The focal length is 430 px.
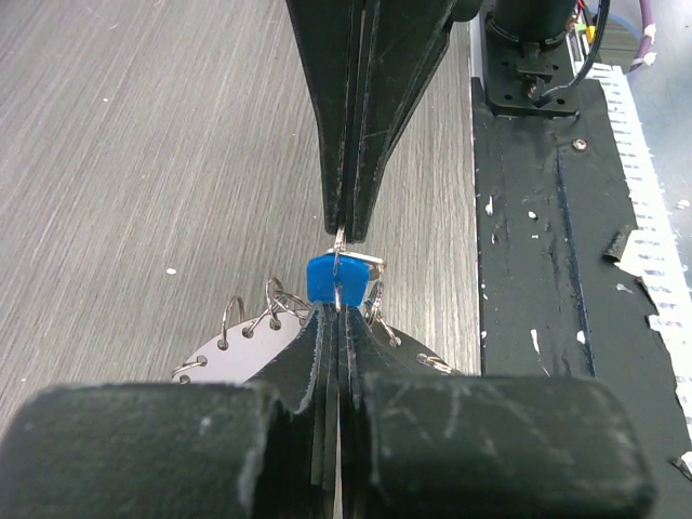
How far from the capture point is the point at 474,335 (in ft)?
0.801

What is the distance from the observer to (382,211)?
285mm

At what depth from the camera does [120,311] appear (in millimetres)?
249

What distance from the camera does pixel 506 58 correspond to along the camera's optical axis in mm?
347

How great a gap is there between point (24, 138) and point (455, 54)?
349 mm

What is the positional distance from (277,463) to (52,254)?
0.948ft

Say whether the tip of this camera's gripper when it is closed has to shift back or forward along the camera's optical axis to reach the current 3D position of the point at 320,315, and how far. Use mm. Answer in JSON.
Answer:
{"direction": "back", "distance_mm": 20}

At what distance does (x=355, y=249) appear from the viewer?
0.887ft

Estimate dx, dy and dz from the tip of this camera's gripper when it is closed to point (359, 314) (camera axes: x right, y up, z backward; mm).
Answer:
(7, 2, 17)

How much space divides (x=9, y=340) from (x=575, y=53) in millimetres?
471

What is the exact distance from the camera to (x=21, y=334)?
24.2 cm

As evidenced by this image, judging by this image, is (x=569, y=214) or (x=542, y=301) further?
(x=569, y=214)

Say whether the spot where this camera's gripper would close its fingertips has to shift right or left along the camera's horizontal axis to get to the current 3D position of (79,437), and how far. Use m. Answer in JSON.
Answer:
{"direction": "left", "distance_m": 0.017}

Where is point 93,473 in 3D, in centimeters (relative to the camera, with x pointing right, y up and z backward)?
(-1.8, -1.5, -3.0)

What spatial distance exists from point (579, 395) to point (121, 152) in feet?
1.119

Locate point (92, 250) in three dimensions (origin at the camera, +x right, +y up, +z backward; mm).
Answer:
(-163, 7, -269)

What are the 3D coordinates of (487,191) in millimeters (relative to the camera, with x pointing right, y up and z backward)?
(97, 48, -293)

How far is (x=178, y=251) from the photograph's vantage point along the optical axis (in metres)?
0.269

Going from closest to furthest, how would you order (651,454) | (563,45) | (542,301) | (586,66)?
1. (651,454)
2. (542,301)
3. (586,66)
4. (563,45)

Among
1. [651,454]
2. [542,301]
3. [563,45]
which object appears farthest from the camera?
[563,45]

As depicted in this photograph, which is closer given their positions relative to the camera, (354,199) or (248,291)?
(354,199)

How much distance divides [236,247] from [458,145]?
6.96 inches

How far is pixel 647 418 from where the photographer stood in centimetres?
22.1

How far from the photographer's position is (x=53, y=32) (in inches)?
14.64

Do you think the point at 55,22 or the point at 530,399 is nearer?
the point at 530,399

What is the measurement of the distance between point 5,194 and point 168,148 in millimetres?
112

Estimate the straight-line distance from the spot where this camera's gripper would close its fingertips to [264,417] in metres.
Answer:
0.115
